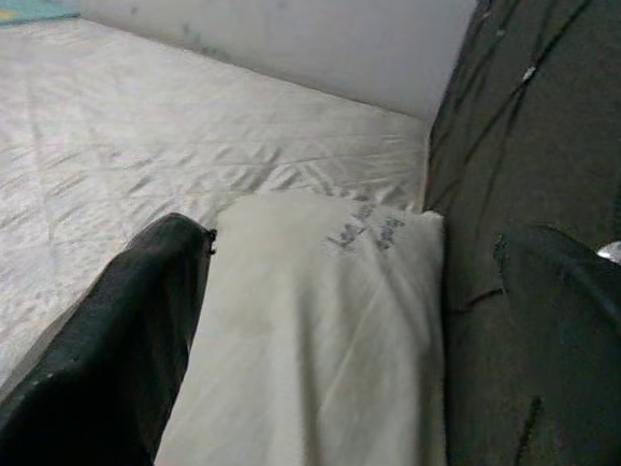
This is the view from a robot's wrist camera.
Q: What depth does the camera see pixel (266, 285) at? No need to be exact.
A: Around 38 cm.
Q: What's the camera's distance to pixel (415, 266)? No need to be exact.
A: About 47 cm from the camera.
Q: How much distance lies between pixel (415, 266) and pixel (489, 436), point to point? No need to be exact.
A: approx 23 cm
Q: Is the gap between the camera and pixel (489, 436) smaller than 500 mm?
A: Yes.
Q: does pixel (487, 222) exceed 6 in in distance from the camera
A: Yes.
